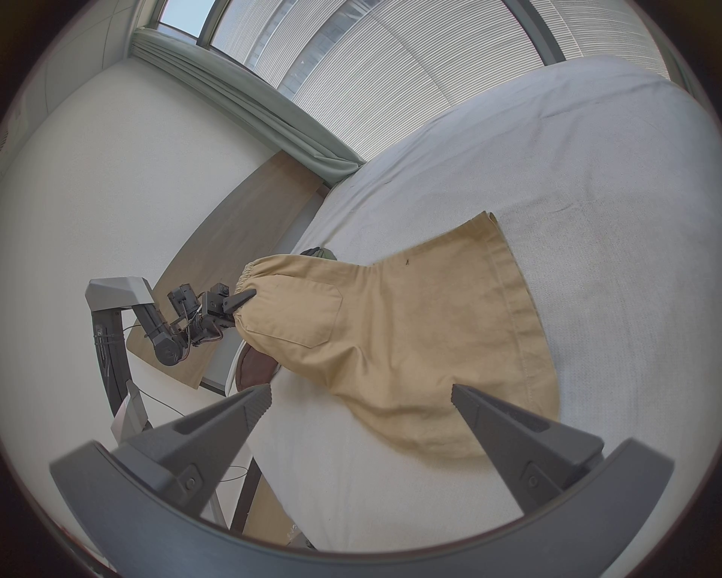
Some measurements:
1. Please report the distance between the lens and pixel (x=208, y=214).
84.2 cm
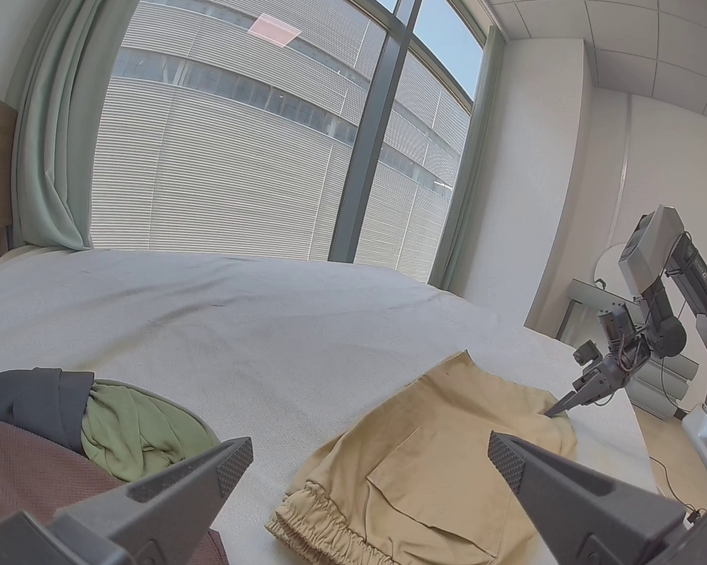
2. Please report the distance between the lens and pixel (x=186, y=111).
84.6 cm
